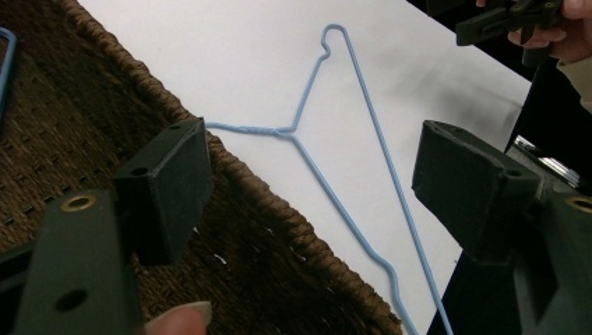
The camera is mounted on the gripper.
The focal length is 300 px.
- Tell me the distance from the camera to pixel 281,256. [mm]
- 126 millimeters
- Tell me the distance from the camera to pixel 81,31. [mm]
- 139 millimeters
- Given 620 millimeters, is pixel 521,34 nearer the camera than that?
- yes
- need distance pixel 141,162 to pixel 521,34
[mm]
- 386 millimeters
- Report the depth value at pixel 179,162. [mm]
- 85 millimeters
- How far does the camera sit from pixel 141,162? [mm]
- 77 millimeters
